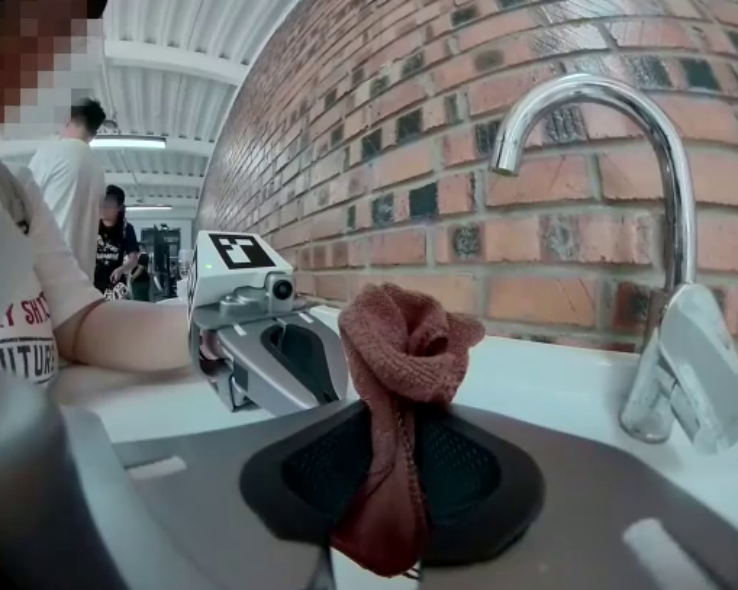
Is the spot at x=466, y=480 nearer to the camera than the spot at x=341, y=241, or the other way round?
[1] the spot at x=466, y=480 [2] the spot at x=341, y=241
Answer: 1
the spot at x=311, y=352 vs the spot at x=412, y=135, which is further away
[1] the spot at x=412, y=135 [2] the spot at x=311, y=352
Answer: 1
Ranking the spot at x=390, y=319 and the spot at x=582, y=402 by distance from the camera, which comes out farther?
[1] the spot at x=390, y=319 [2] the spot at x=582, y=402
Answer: 2
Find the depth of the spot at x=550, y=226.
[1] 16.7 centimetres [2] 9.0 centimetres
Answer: 1
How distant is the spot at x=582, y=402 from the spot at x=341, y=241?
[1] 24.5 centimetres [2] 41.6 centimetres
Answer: 2
